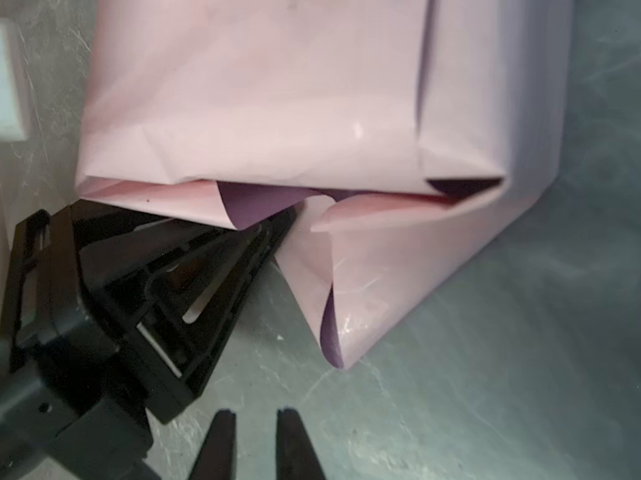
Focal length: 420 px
Input: What depth would a depth sensor at the camera report for the spot at pixel 301,162? I need it in cm. Just the number.
Output: 8.0
Input: From where this photo was taken, how far away is the spot at pixel 133,177? I need it in cm. Just the number.
Output: 11.3
Input: Is the spot at pixel 0,65 less than 5 centimetres away from where the picture was taken? Reply YES or NO.
Output: NO
Input: Which has more distance from the camera: the spot at pixel 77,433 or the spot at pixel 433,347?
Output: spot at pixel 433,347
Input: Tell me how far into the scene the spot at pixel 570,404 sits, measured from the camera. I need it in cm. Just the number.
Output: 13.1
Input: Let me know the depth of the spot at pixel 24,455. I need it in cm. Just the number.
Output: 12.9
Input: Measure the straight-line distance from the spot at pixel 77,433 to the spot at pixel 301,162. I need it in cm. Just the number.
Output: 9.3
